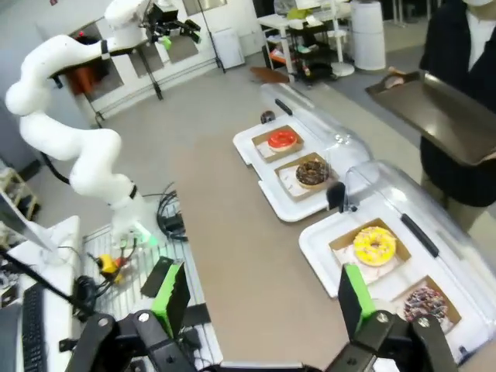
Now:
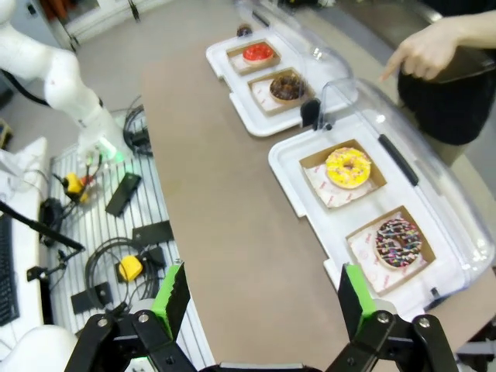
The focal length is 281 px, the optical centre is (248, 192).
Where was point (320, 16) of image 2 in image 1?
[335, 90]
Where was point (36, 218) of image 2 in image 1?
[69, 293]
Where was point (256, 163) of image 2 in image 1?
[287, 247]
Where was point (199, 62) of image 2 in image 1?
[227, 149]
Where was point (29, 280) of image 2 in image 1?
[61, 350]
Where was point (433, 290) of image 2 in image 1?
[461, 348]
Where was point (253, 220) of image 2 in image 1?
[287, 302]
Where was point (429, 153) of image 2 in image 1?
[449, 222]
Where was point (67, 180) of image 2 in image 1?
[101, 260]
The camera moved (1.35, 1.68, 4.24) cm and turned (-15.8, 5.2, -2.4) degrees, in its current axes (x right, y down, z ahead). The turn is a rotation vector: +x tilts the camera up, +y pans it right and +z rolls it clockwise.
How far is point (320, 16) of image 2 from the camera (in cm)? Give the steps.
Match in image 1: (335, 90)
Lens distortion: too large to triangulate
Estimated depth ~ 244.8 cm
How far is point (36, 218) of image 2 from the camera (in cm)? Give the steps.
Match in image 1: (69, 293)
Lens distortion: too large to triangulate
Estimated depth ~ 76.9 cm
